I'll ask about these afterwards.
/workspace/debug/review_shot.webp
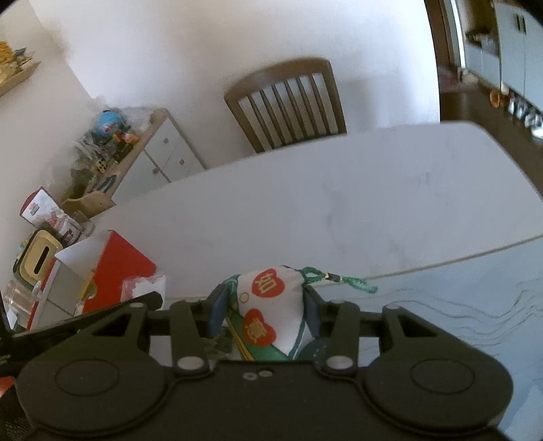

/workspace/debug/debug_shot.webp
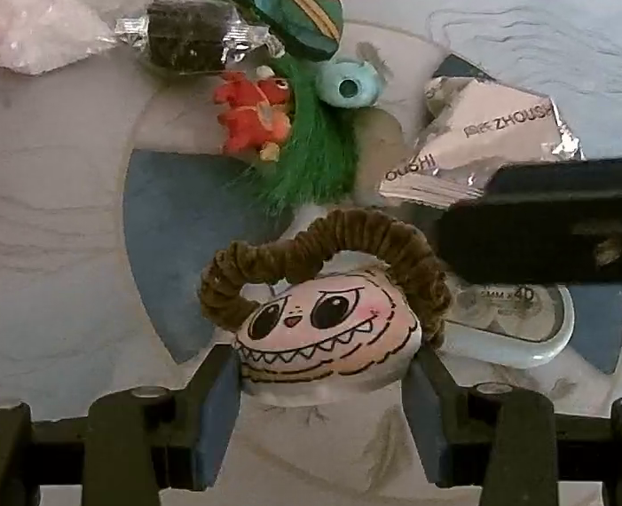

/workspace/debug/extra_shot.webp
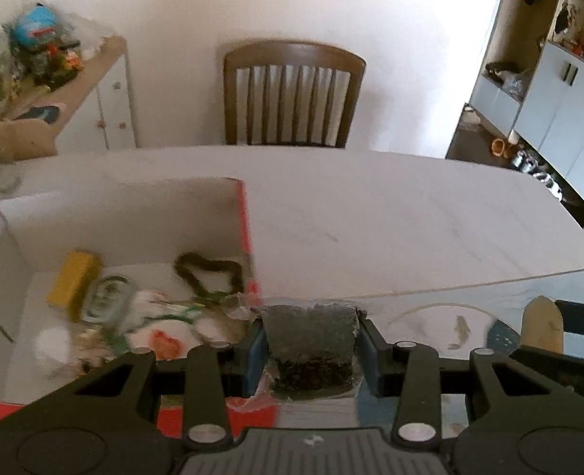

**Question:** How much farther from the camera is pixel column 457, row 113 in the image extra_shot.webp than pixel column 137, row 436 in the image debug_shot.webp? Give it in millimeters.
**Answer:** 1227mm

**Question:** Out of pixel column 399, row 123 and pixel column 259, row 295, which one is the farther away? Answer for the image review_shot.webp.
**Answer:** pixel column 399, row 123

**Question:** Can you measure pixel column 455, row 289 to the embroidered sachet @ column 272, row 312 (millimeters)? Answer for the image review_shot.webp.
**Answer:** 213mm

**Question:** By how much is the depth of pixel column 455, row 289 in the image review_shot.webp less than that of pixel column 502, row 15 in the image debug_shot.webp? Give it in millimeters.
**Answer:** 186mm

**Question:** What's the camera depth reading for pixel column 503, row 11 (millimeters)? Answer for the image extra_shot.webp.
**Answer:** 2127mm

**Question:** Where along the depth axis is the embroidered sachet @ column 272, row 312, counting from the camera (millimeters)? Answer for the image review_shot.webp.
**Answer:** 120mm

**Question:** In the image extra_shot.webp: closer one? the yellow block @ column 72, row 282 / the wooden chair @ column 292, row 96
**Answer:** the yellow block

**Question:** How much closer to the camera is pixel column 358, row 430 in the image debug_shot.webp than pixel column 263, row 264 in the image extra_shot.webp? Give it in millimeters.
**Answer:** 169mm

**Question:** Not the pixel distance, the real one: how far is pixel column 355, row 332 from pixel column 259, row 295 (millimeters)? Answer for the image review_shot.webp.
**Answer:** 63mm

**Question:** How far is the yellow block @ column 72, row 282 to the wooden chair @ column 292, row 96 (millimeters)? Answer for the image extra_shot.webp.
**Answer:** 974mm

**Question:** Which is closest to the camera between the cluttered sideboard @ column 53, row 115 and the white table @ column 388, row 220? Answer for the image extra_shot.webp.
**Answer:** the white table

